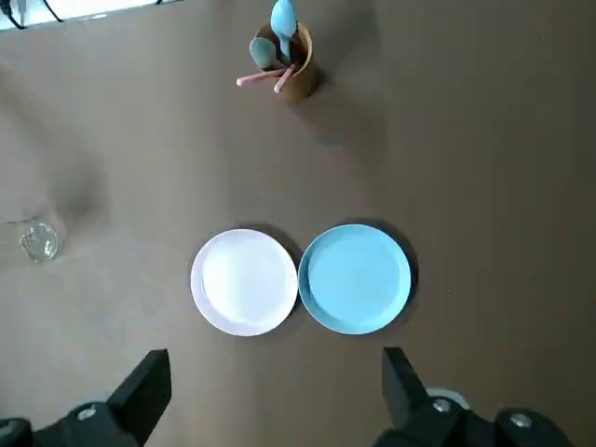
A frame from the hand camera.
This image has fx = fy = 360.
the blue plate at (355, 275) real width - 18.3 cm.
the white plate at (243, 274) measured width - 18.4 cm.
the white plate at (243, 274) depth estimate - 62.0 cm.
